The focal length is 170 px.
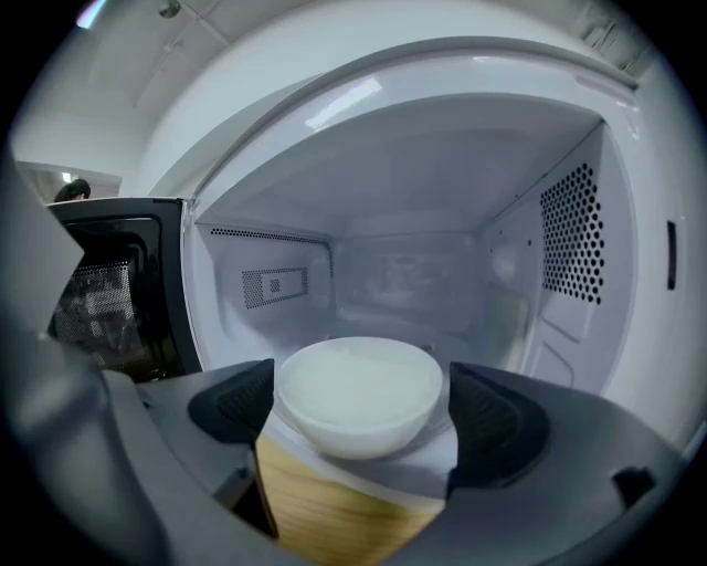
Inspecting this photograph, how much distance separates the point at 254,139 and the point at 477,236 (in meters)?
0.317

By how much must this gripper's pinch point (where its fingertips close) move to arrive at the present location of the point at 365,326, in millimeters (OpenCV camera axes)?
(28, 39, 223)

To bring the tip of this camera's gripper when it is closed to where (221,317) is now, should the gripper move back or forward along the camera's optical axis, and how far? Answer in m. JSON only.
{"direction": "forward", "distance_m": 0.064}

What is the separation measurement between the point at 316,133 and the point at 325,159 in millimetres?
21

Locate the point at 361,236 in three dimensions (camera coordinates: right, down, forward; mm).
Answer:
(15, -94, 340)

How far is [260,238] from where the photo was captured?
0.219m

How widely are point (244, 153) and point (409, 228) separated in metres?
0.265

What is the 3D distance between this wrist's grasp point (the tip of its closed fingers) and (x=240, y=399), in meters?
0.068

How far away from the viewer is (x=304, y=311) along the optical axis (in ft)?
1.082

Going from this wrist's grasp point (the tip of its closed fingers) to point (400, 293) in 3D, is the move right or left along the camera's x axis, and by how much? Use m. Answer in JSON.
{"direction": "right", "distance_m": 0.100}

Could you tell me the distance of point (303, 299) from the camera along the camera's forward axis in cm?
33.0

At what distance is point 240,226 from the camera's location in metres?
0.181

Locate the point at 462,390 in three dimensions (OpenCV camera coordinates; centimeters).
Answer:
(4.9, 5.0, 6.1)

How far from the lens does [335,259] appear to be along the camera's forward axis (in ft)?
1.245

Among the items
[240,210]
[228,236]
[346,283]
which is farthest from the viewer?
[346,283]

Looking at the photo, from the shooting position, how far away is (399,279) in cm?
33.1

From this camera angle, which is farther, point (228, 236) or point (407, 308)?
point (407, 308)

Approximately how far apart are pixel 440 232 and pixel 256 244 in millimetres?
305

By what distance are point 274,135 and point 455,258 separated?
1.006 feet

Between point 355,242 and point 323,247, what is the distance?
0.071m

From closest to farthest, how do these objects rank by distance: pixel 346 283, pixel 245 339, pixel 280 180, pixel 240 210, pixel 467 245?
pixel 280 180 < pixel 240 210 < pixel 245 339 < pixel 467 245 < pixel 346 283

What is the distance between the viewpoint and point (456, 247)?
0.269 m

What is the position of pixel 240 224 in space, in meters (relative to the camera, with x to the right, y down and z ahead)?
(-0.142, -0.070, 0.178)

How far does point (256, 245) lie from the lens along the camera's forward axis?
0.718 ft

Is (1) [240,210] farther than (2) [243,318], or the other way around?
(2) [243,318]

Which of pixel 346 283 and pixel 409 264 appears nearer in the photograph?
pixel 409 264

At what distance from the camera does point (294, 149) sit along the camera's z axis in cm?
6.5
